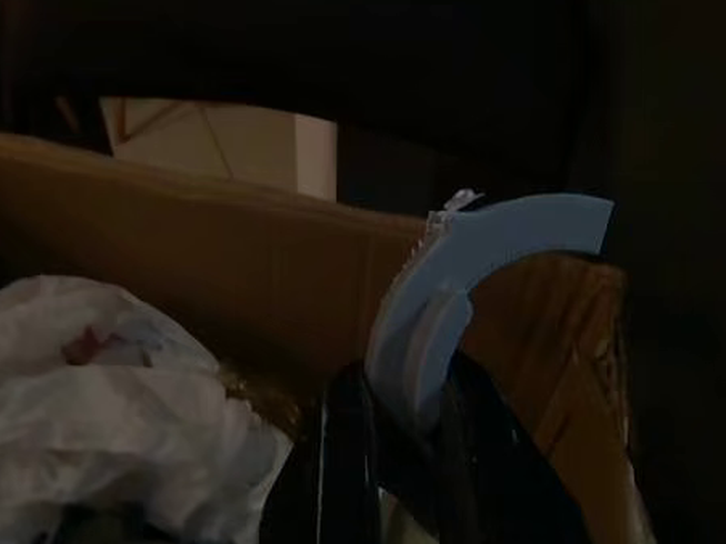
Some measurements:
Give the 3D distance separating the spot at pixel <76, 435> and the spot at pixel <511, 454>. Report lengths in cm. 29.7 cm
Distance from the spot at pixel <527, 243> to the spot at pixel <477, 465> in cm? 3.0 cm
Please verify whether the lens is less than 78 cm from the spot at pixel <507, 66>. Yes
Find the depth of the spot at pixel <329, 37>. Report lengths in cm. 44.7 cm
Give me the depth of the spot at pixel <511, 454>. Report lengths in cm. 7.7 cm
